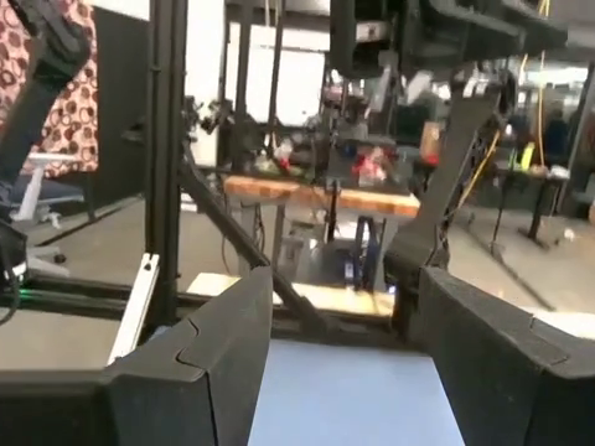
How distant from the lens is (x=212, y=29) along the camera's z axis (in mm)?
3370

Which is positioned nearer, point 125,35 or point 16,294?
point 16,294

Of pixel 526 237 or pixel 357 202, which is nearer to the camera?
pixel 357 202

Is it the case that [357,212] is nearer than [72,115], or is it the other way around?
[357,212]

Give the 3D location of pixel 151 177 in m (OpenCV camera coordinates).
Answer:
(-0.186, -0.058, 0.525)

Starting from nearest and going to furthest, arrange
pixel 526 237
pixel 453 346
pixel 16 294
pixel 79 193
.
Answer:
1. pixel 453 346
2. pixel 16 294
3. pixel 79 193
4. pixel 526 237

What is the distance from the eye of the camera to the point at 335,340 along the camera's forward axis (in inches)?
22.56

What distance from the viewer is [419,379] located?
51.4 centimetres

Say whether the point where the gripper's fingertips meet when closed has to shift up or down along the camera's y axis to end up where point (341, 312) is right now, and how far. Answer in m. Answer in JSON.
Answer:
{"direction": "down", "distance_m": 0.122}

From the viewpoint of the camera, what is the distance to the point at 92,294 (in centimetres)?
61.4

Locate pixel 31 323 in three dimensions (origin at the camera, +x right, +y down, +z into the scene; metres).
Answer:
(-0.353, 0.135, 0.551)

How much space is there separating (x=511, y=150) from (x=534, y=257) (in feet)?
3.86

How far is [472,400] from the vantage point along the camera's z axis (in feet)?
0.26

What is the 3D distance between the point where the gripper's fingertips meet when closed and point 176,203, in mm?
463

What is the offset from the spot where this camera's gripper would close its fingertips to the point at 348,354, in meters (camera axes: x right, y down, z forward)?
(0.055, 0.164, 0.443)

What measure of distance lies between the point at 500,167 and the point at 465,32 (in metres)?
4.42

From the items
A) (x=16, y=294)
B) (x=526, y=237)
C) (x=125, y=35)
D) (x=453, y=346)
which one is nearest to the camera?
(x=453, y=346)

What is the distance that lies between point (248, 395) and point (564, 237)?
5378 millimetres

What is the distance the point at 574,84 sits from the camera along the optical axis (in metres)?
4.35

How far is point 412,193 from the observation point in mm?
1692

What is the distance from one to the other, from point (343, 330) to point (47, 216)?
2233 mm

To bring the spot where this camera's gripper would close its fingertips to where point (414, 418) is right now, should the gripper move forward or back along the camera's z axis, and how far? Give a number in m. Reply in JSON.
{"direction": "forward", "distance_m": 0.338}

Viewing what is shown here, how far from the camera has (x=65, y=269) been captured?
247.6 cm

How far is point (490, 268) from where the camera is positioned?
3343 millimetres

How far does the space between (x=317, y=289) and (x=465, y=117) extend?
378mm

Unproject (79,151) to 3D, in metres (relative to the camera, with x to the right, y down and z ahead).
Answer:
(-1.732, -0.569, 3.284)

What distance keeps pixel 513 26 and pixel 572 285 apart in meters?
3.58
